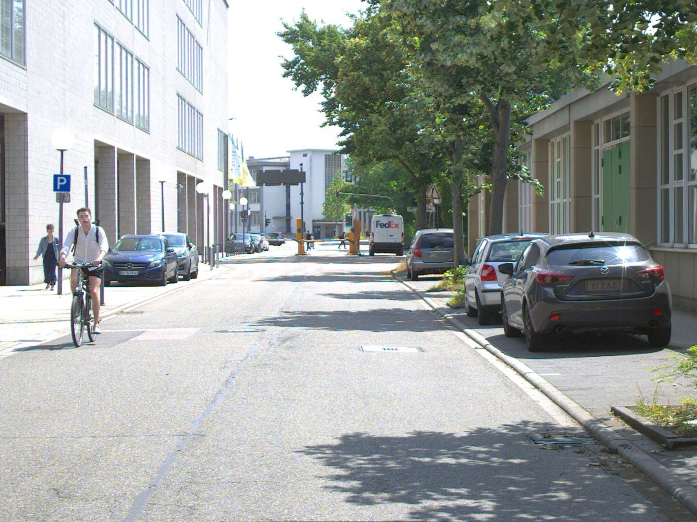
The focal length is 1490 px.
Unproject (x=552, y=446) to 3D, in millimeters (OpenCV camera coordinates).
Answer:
(1502, 1357, 10978)

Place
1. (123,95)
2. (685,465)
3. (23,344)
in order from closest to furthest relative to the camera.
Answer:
1. (685,465)
2. (23,344)
3. (123,95)

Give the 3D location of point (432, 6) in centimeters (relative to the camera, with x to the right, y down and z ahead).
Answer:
(160, -481, 2832)

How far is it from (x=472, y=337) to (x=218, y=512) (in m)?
14.3

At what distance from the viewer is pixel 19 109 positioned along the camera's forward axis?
134 feet

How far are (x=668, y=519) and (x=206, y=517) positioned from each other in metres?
2.53

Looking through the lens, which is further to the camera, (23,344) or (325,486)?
(23,344)

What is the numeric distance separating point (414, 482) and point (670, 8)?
394 centimetres

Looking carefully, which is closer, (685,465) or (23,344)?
(685,465)

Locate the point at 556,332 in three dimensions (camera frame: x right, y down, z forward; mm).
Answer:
(2554, 875, 18305)

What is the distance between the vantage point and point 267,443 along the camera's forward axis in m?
10.8

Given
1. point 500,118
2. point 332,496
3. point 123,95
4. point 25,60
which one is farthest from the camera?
point 123,95

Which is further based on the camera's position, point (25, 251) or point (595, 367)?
point (25, 251)

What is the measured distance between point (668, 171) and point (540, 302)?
12.0 metres

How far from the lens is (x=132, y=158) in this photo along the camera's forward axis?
62.7 meters

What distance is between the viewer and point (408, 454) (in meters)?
10.3

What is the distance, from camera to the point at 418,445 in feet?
35.7

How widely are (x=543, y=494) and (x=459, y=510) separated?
0.71m

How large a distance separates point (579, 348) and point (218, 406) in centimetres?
717

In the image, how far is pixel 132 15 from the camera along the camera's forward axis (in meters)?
58.4

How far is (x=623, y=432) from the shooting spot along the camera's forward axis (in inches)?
450

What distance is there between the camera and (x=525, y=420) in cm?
1238

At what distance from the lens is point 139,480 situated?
359 inches
